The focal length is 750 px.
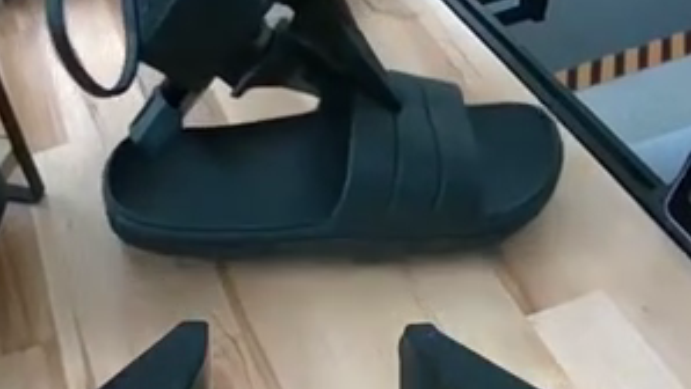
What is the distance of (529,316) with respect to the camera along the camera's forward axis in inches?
15.37

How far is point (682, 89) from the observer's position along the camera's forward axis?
73.76 inches

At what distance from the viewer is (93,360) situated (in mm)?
365

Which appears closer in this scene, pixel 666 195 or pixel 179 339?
pixel 179 339

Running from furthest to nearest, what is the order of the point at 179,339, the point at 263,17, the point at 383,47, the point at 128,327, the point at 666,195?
the point at 383,47 → the point at 666,195 → the point at 128,327 → the point at 263,17 → the point at 179,339

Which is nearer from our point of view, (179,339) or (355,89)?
(179,339)

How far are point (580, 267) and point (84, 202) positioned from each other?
0.283m

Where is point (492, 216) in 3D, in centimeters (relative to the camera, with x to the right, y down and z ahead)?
(7.5, 1.2, 40.7)

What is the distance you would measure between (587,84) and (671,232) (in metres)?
1.543

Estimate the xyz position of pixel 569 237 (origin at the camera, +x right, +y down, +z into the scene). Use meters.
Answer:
(0.119, 0.024, 0.425)

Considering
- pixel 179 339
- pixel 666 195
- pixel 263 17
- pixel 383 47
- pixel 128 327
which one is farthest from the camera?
pixel 383 47

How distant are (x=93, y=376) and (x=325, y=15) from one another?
0.209 m

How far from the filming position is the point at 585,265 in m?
0.413

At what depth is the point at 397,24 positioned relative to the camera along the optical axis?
56.1cm

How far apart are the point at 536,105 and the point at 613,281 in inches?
4.34

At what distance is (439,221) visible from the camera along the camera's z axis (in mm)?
403

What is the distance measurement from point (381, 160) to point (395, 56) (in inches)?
6.43

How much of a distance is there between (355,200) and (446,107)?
0.225 feet

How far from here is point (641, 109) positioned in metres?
1.821

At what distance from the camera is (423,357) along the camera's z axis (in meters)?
0.094

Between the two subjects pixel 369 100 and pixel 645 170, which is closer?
pixel 369 100

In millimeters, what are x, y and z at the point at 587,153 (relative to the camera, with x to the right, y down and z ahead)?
(141, -23, 469)

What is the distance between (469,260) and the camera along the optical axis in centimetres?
41.4
